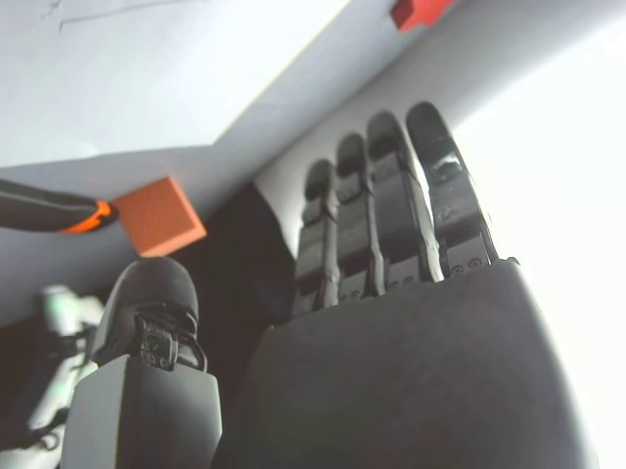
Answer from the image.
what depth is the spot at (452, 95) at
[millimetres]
About 322 millimetres

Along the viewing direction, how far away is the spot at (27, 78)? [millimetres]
About 132 millimetres

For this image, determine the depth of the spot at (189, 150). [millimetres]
About 277 millimetres

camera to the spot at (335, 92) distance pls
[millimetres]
About 334 millimetres

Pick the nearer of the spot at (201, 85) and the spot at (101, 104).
The spot at (101, 104)

